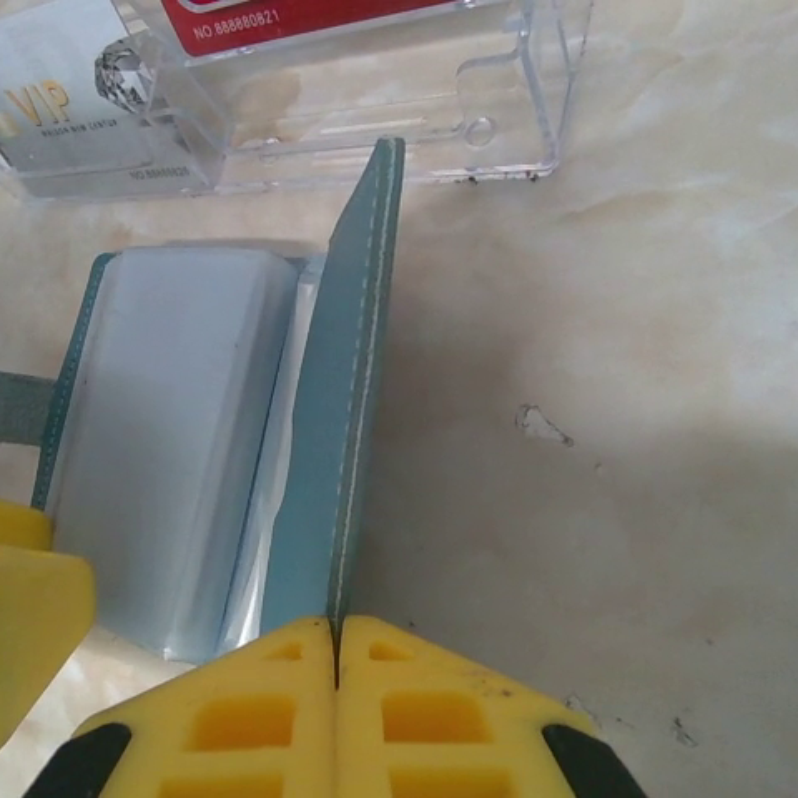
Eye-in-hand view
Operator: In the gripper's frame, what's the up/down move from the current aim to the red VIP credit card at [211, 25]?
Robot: up: 8.7 cm
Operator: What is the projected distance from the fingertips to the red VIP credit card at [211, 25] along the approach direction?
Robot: about 11.7 cm
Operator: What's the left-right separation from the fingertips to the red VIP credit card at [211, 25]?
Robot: left: 3.1 cm
